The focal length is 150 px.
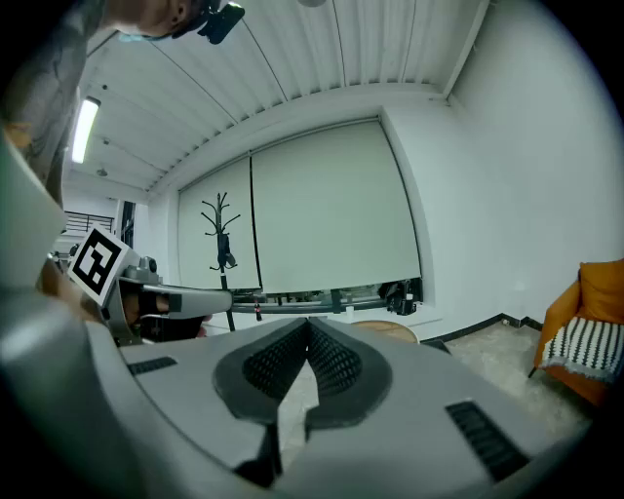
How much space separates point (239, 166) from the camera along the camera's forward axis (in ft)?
5.946

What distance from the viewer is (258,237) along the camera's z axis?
1683 mm

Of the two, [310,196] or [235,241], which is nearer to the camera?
[310,196]

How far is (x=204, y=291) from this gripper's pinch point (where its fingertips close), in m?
0.116

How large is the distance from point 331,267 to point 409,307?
0.827 meters

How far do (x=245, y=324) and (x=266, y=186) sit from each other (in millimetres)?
1653

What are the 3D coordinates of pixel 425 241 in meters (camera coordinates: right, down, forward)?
(1.048, -0.063, 1.140)

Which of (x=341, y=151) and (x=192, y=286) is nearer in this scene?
(x=341, y=151)

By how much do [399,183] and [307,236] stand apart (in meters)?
1.116

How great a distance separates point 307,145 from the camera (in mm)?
1574

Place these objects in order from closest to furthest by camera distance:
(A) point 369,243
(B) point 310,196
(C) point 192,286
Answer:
1. (A) point 369,243
2. (B) point 310,196
3. (C) point 192,286

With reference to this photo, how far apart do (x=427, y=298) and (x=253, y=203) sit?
220.9 cm

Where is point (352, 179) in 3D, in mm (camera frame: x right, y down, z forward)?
(446, -721, 1441)

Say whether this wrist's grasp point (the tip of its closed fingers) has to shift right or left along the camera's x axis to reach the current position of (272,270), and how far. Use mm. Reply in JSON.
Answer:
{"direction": "left", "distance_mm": 417}

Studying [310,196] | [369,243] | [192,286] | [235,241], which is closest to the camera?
[369,243]

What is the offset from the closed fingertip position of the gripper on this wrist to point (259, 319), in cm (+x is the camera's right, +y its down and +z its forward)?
(-56.4, 75.7, 143.3)

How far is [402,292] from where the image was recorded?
120.9 cm

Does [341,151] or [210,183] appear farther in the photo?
[210,183]

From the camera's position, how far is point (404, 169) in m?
1.244

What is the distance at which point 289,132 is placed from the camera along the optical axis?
5.156 feet

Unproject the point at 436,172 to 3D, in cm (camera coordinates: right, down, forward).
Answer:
(119.8, -72.4, 105.4)

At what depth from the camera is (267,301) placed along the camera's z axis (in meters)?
1.988

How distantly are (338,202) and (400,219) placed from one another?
64.6 centimetres

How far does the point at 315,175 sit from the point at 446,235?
1427 mm

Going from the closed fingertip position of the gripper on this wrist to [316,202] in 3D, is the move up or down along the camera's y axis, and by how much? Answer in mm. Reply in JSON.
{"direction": "up", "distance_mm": 542}

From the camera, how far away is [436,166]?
1.053m

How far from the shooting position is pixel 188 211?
2.063 metres
